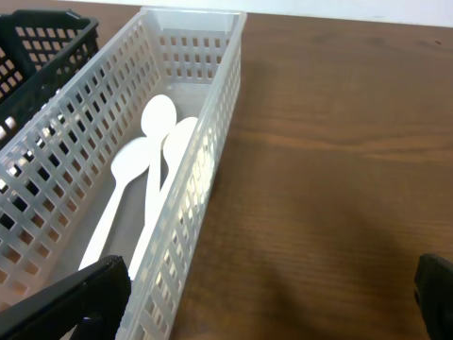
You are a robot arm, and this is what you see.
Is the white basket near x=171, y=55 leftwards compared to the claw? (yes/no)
Yes.
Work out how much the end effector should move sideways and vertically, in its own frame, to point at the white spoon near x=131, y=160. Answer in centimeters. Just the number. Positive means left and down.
(13.5, 4.7)
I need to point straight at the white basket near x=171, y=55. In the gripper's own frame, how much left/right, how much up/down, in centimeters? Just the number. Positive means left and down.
(11.9, -4.2)
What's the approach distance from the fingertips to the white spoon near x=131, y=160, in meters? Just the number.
0.207
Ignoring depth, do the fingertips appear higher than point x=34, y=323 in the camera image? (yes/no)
Yes.
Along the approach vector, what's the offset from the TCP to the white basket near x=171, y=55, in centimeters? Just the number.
32.7
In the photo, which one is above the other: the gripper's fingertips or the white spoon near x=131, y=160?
The white spoon near x=131, y=160.
